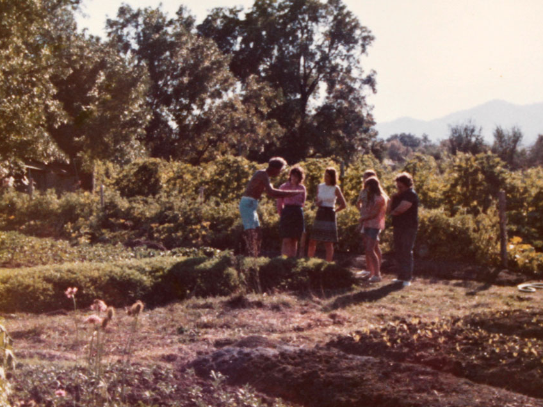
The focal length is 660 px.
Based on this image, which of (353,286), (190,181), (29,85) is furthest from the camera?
(29,85)

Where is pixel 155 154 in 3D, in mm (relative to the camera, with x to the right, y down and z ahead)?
(-7408, -3123, 42255)

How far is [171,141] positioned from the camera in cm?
4116

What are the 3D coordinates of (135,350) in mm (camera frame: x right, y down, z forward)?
(-1236, 1335, 6022)

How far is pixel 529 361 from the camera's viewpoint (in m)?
4.62

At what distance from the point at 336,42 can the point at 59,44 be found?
1782cm

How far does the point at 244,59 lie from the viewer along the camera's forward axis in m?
44.5

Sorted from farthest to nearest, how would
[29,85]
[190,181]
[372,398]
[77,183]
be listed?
[77,183], [29,85], [190,181], [372,398]

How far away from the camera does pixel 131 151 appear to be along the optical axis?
36819 millimetres

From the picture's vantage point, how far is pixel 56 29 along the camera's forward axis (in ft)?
113

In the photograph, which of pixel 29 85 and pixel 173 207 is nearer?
pixel 173 207

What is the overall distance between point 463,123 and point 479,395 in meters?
48.4

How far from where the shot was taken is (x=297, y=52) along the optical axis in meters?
41.6

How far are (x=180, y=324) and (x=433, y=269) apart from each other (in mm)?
6088

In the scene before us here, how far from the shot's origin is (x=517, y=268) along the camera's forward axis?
1174cm

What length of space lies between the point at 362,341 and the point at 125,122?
32.0 meters

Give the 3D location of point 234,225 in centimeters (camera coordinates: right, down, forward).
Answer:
(-80, 47, 1418)

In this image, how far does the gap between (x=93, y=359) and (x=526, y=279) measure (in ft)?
27.8

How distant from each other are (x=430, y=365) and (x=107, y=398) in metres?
2.37

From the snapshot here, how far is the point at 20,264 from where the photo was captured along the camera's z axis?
468 inches

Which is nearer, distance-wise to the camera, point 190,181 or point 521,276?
point 521,276

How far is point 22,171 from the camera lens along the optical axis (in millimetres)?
28568

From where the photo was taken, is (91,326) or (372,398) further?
(91,326)
